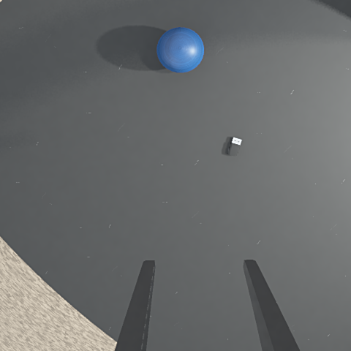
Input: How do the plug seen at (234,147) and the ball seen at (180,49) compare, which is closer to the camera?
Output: ball
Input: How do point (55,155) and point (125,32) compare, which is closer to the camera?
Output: point (125,32)
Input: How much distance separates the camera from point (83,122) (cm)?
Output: 46.6
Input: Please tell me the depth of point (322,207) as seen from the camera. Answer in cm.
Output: 50.9
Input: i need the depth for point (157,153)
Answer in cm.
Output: 48.2
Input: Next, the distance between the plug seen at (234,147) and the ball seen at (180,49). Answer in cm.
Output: 17.9
